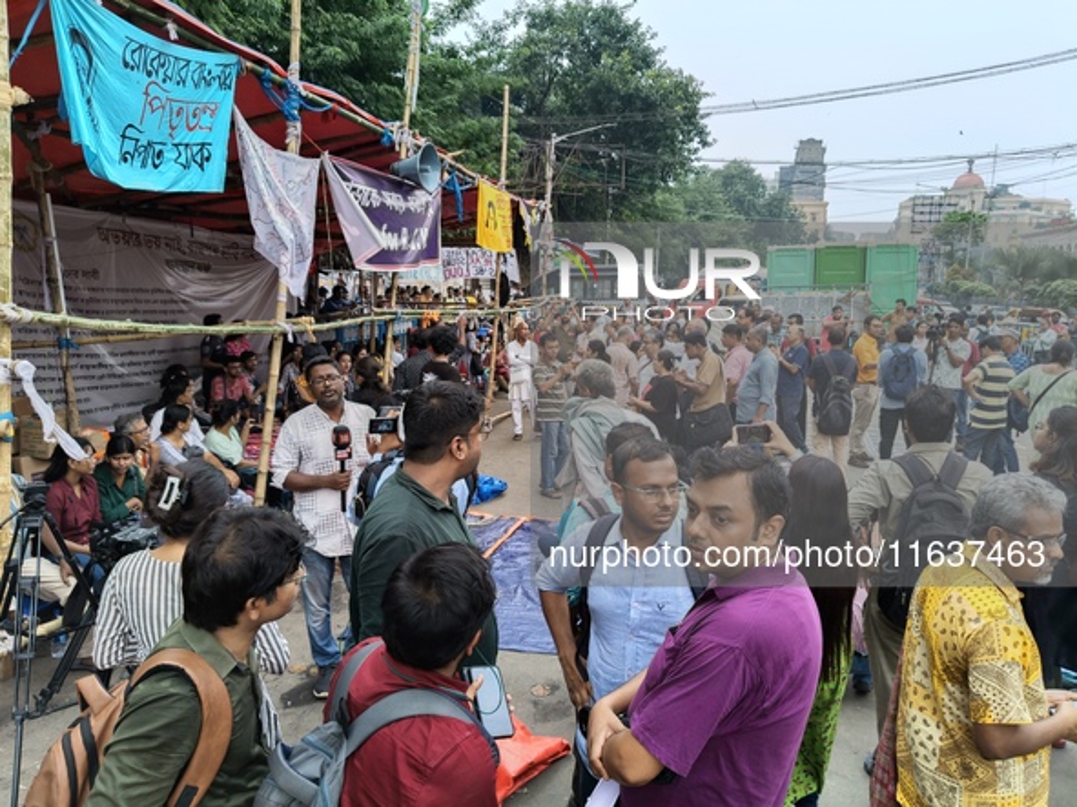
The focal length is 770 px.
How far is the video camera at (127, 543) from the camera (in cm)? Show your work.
Endpoints: (93, 561), (154, 525)
Actual size ≈ 25.9 cm
Size in the image = √((154 − 93)² + (561 − 525)²) = 71 px
Depth = focal length × actual size / size in the image = 770 × 25.9 / 71 = 280.9 cm
